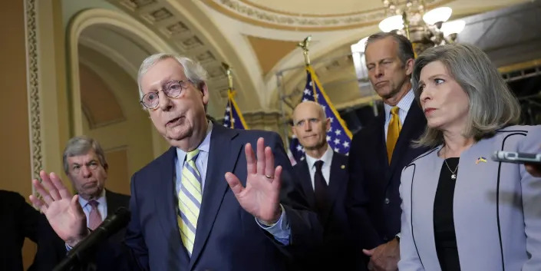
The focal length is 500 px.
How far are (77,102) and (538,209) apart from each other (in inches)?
179

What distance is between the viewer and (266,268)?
1.39 metres

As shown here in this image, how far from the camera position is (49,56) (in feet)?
14.0

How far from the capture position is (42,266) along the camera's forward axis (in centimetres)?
217

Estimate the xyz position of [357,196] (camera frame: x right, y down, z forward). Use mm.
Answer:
(394, 276, 2256)

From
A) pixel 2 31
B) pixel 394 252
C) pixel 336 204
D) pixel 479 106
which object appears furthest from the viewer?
pixel 2 31

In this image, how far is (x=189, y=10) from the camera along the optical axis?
7.45m

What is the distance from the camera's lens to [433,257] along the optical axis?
142 cm

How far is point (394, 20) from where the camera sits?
5.98 metres

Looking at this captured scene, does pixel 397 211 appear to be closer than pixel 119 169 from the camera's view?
Yes

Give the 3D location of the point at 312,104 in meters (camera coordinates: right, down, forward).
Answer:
(0.27, -0.20, 3.23)

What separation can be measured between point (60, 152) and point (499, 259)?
148 inches

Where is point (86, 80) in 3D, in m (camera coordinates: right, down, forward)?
(-3.09, -0.93, 8.32)

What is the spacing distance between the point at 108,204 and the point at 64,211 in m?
1.17

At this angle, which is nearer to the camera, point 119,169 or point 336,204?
point 336,204

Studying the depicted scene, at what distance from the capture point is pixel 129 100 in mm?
8500

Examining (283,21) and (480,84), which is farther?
(283,21)

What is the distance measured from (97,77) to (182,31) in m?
1.74

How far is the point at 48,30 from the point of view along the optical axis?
14.2 feet

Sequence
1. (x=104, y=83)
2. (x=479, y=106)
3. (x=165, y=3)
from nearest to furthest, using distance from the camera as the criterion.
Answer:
(x=479, y=106) → (x=165, y=3) → (x=104, y=83)

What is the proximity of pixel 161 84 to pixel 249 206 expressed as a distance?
0.55 metres

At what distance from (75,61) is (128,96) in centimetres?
333

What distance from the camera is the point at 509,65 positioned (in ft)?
27.7
